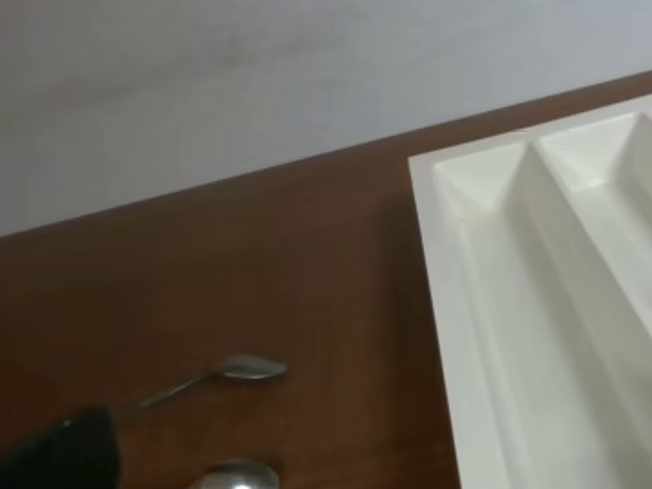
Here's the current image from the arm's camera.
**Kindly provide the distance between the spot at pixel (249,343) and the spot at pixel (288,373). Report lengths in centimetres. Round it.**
About 5 cm.

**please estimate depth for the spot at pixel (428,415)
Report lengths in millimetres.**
About 301 mm.

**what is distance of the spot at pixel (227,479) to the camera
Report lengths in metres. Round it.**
About 0.30 m.

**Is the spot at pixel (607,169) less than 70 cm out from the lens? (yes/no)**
Yes.

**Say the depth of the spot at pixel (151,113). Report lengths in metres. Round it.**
About 0.60 m.

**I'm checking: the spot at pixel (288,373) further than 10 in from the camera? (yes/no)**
Yes.

